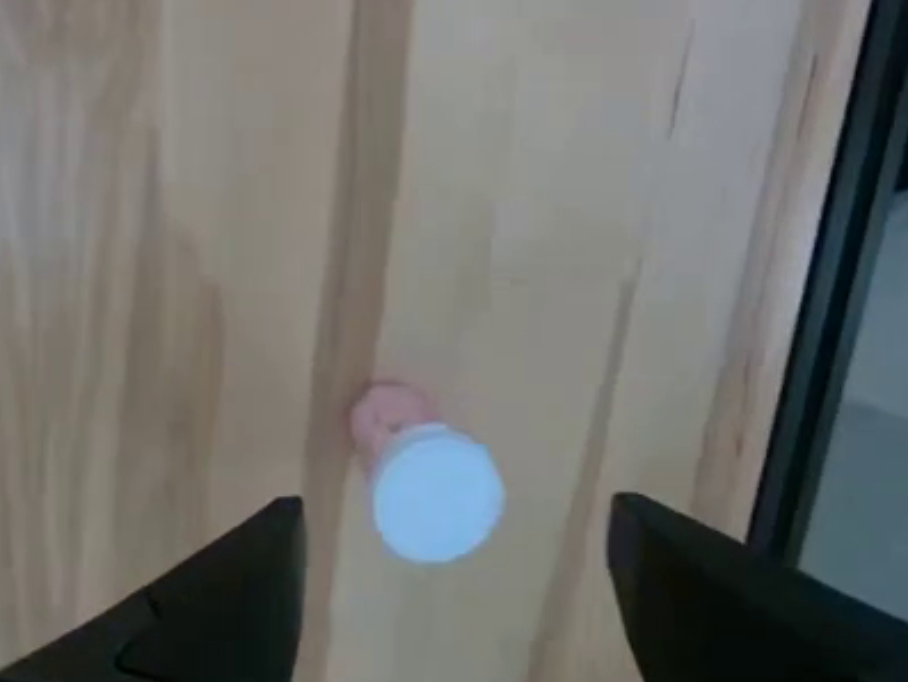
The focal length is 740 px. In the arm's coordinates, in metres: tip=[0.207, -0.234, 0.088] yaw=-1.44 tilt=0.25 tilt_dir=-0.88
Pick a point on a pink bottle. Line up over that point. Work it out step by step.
Pink bottle: pixel (417, 468)
Spot straight below the gripper: (398, 456)
Offset right in the image ≈ 0.004 m
Offset up in the image ≈ -0.003 m
Image right, in the arm's axes = (cos(yaw), sin(yaw)) = (cos(-1.44), sin(-1.44)) = (0.130, -0.991)
Image up, in the arm's axes = (-sin(yaw), cos(yaw)) = (0.991, 0.130)
Move = offset right × image right + offset up × image up = 0.004 × (0.130, -0.991) + (-0.003) × (0.991, 0.130) = (-0.002, -0.004) m
New position = tip + move = (0.207, -0.234) + (-0.002, -0.004) = (0.205, -0.238) m
Length of the move = √((-0.002)² + (-0.004)²) = 0.004 m
Lined up before the move (within 0.02 m)? 0.004 < 0.02, so yes
